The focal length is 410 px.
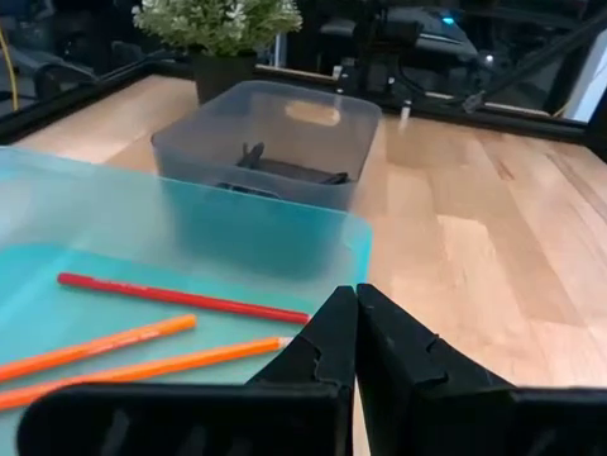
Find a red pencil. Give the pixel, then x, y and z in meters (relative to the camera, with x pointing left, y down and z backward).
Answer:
[182, 298], at (0.076, 0.045, -0.261)

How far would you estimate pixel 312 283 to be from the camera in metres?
0.289

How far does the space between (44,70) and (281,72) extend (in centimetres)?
35.4

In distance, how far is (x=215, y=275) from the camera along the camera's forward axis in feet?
0.941

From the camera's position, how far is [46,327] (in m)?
0.237

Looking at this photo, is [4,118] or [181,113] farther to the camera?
[181,113]

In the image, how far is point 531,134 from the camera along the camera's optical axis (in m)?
0.624

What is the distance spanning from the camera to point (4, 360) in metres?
0.217

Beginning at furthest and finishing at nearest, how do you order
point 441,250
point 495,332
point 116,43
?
1. point 116,43
2. point 441,250
3. point 495,332

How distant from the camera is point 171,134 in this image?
0.291m

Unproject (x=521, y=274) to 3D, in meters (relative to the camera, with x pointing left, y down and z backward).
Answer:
(-0.179, 0.038, -0.327)

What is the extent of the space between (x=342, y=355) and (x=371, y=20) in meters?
0.636

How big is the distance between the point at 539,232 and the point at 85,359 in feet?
1.270

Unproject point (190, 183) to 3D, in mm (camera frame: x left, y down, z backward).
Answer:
(72, -29, -264)

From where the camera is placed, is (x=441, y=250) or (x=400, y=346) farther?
(x=441, y=250)

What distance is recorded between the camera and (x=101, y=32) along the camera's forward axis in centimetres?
226.8

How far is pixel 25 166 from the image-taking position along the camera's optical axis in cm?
28.1

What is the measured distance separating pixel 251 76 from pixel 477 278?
1.231ft
